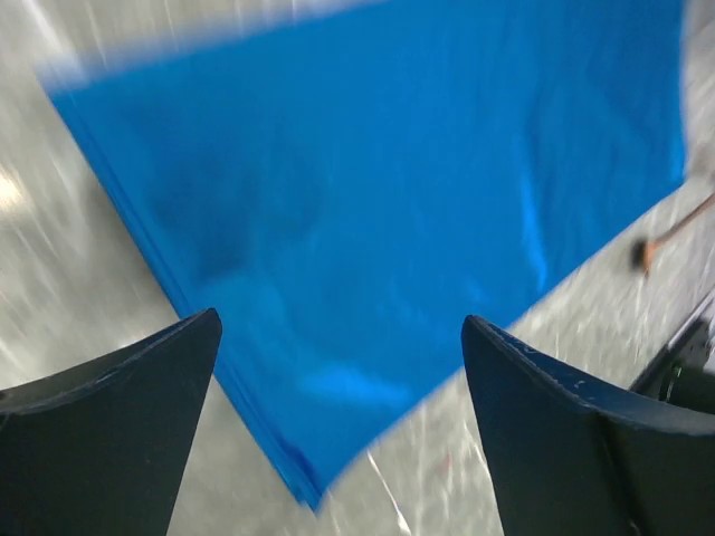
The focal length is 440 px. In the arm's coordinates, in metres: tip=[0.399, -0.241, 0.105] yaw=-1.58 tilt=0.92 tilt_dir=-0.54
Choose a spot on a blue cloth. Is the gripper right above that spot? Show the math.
Blue cloth: at (351, 181)
Going straight down, the gripper lands at: (254, 288)
Offset right in the picture ≈ 0.055 m
Offset up in the picture ≈ 0.055 m
Picture right, in the arm's axes = (cos(yaw), sin(yaw)) = (cos(-1.58), sin(-1.58)) = (-0.009, -1.000)
Picture up, in the arm's axes = (-sin(yaw), cos(yaw)) = (1.000, -0.009)
Move = offset right * picture right + offset up * picture up = 0.055 * (-0.009, -1.000) + 0.055 * (1.000, -0.009) = (0.055, -0.055) m
Target = tip + move = (0.399, -0.241) + (0.055, -0.055) = (0.454, -0.296) m
Distance to move = sqrt(0.055^2 + (-0.055)^2) = 0.078 m
Lined up (within 0.02 m)? 0.078 >= 0.02, so no
